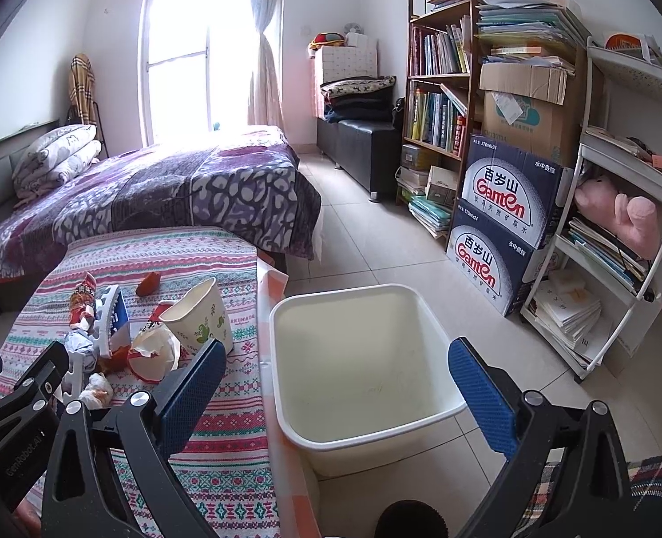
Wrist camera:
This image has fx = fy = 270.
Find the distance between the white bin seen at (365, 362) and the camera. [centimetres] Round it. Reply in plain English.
The white bin seen at (365, 362) lies at roughly 49 cm from the camera.

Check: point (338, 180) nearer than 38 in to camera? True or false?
False

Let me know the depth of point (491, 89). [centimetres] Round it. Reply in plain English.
The depth of point (491, 89) is 57 cm.

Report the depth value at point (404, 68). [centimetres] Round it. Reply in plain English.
Relative to the camera, point (404, 68) sits at a depth of 142 cm.

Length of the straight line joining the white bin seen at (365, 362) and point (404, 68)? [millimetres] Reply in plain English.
The real-world distance between the white bin seen at (365, 362) and point (404, 68) is approximately 1818 mm.

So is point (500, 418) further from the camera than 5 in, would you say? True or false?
False

